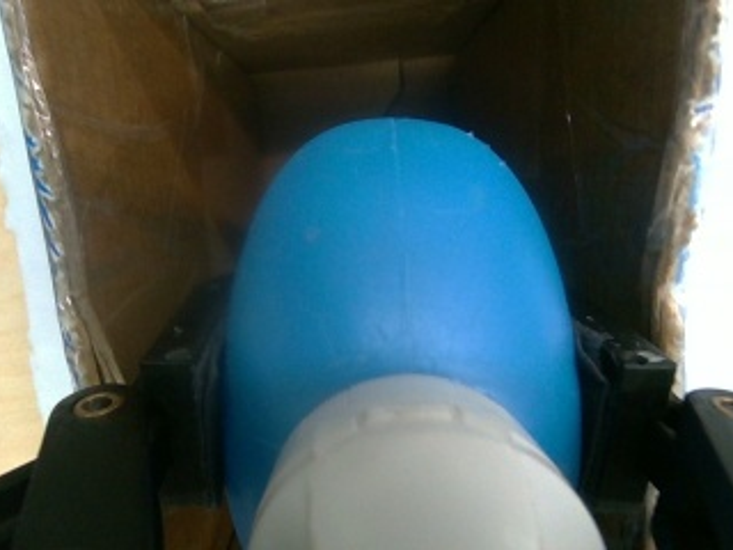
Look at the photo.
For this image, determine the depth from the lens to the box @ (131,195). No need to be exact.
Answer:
4 inches.
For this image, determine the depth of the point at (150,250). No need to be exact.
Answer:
4 inches.
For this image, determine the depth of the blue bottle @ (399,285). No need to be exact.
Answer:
3 inches.
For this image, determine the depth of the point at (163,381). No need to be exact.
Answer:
3 inches.
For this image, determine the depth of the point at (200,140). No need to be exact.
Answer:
6 inches.
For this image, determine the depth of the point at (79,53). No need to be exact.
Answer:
3 inches.
